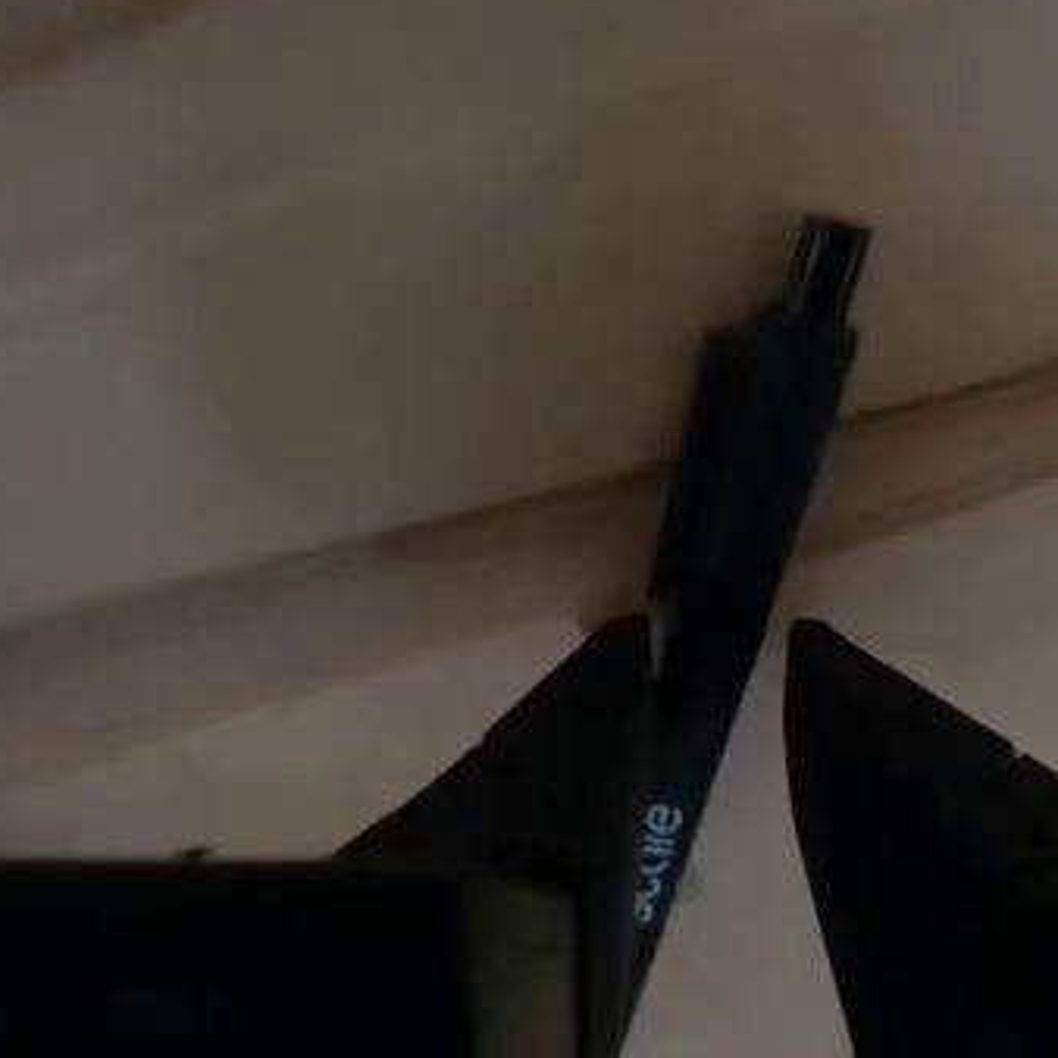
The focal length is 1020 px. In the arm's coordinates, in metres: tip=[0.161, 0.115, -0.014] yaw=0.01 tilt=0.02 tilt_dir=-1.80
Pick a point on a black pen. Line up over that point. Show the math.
Black pen: at (724, 608)
Going straight down, the gripper lands at: (732, 680)
Error right in the picture: about -0.002 m
Error up in the picture: about 0.011 m
Picture right, in the arm's axes = (cos(yaw), sin(yaw)) = (cos(0.01), sin(0.01)) = (1.000, 0.010)
Picture up, in the arm's axes = (-sin(yaw), cos(yaw)) = (-0.010, 1.000)
Move = error right * picture right + error up * picture up = -0.002 * (1.000, 0.010) + 0.011 * (-0.010, 1.000) = (-0.002, 0.011) m
New position = tip + move = (0.161, 0.115) + (-0.002, 0.011) = (0.159, 0.126) m
Length of the move = sqrt((-0.002)^2 + 0.011^2) = 0.011 m
Lined up to begin with (within 0.02 m)? 0.011 < 0.02, so yes
